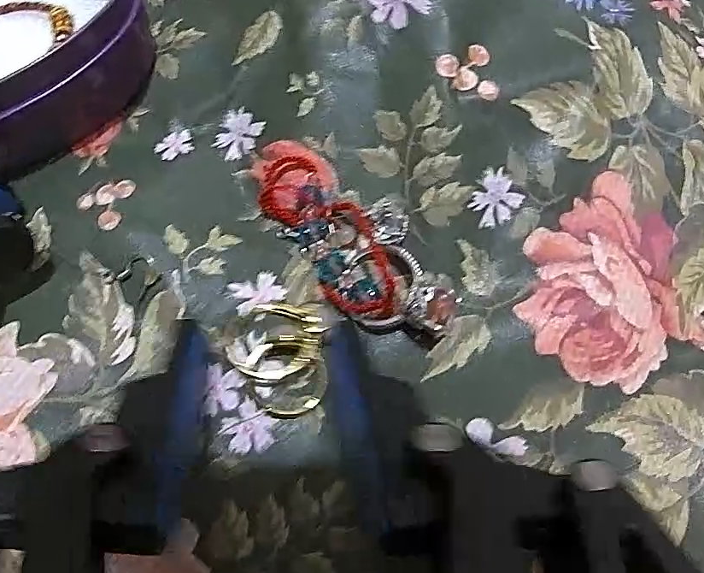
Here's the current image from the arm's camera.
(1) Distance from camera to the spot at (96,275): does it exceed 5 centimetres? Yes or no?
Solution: yes
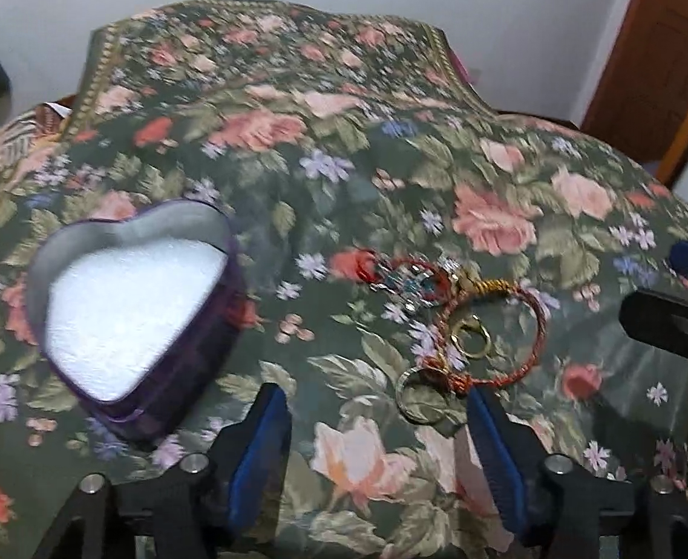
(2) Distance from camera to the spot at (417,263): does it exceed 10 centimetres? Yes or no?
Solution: yes
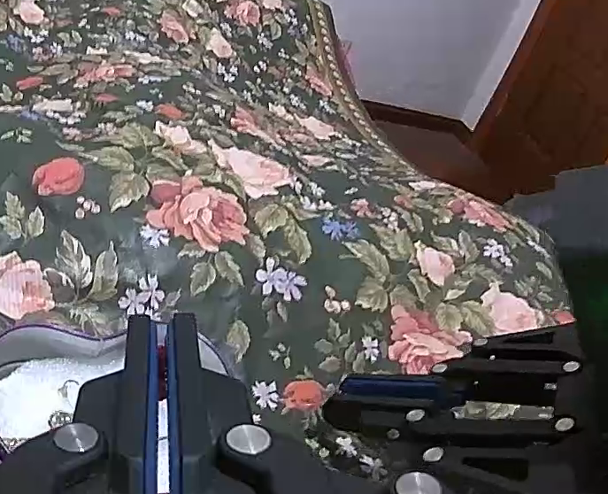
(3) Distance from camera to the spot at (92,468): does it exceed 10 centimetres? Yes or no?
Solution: no
